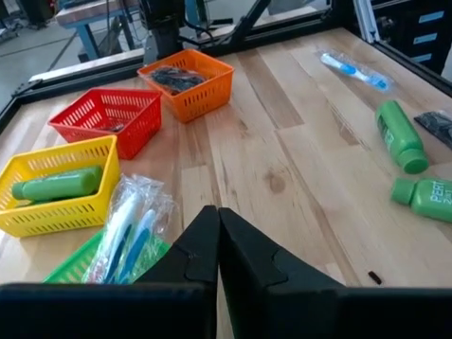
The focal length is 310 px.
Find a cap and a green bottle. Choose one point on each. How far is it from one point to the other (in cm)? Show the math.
Cap: pixel (402, 190), depth ≈ 28.2 cm
Green bottle: pixel (450, 202), depth ≈ 25.6 cm
Offset across the image ≈ 2.5 cm
Depth offset = 28.2 - 25.6 = 2.6 cm
Distance = sqrt(offset across the image^2 + depth offset^2) = sqrt(2.5^2 + 2.6^2) = 3.6 cm
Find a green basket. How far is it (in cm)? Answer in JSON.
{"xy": [67, 274], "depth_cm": 26.1}
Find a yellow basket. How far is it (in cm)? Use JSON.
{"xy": [76, 213], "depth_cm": 33.8}
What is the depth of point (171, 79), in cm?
48.8
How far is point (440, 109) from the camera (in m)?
0.381
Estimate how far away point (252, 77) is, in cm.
55.8
